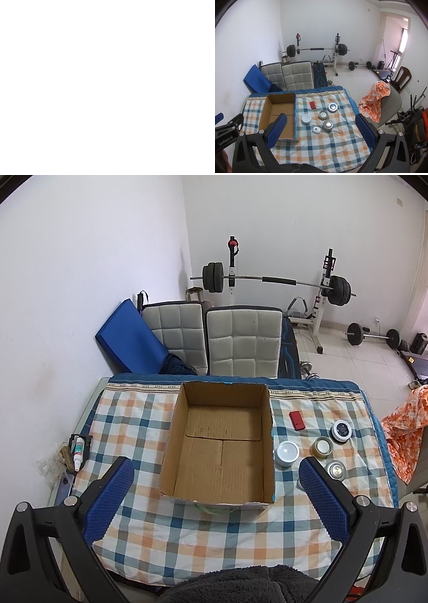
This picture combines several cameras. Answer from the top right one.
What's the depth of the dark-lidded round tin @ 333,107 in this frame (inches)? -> 25.0 inches
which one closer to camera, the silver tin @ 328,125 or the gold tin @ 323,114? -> The silver tin
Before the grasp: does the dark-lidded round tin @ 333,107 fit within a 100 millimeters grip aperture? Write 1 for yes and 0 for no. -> 1
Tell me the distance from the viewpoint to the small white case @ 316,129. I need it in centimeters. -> 51.1 centimeters
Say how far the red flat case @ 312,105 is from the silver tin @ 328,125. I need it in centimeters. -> 22.0 centimeters
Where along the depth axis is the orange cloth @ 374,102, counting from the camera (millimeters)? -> 895 millimeters
